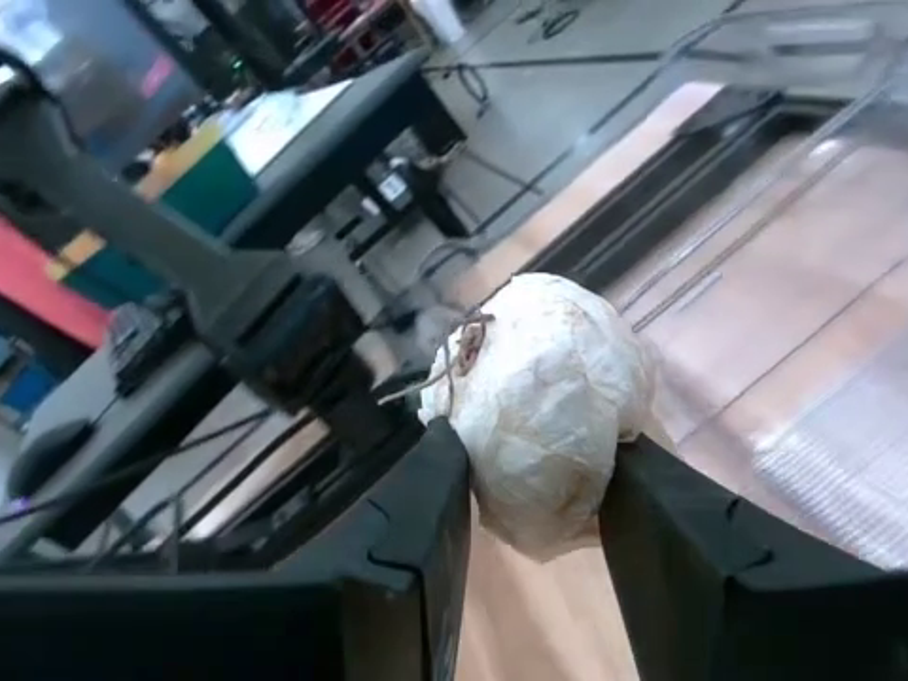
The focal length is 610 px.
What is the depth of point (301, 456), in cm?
50.5
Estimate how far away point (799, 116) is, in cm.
41.3
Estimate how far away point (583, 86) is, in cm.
322.3
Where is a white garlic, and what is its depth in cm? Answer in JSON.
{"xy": [545, 415], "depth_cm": 9.4}
